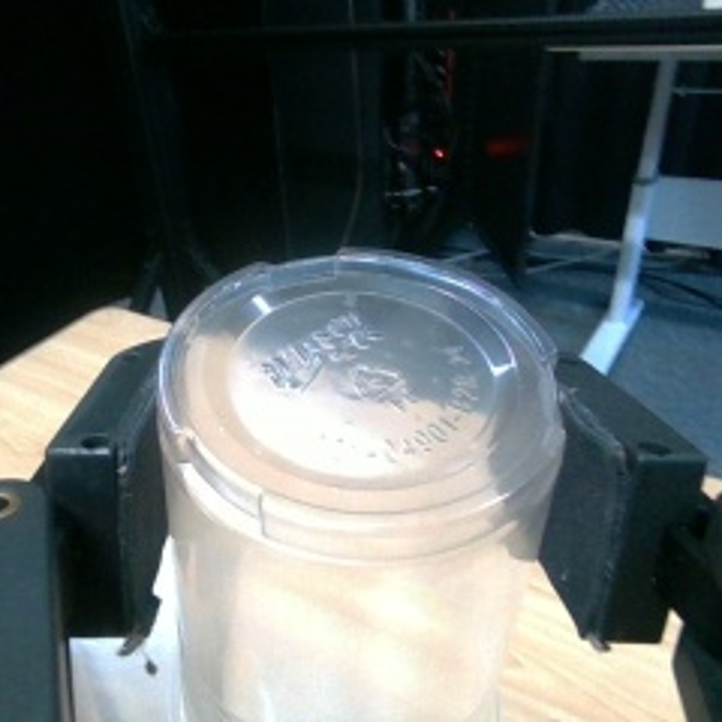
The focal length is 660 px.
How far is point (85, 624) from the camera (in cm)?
8.0
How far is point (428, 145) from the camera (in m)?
1.976
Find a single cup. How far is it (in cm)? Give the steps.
Position in the image: (356, 485)
Edge pixels: (166, 487), (552, 487)
Span in pixels = 552 - 166 = 386 px
True span ≈ 4.7 cm
Depth = focal length × true span / span in pixels = 660 × 4.7 / 386 = 8.0 cm
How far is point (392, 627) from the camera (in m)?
0.079
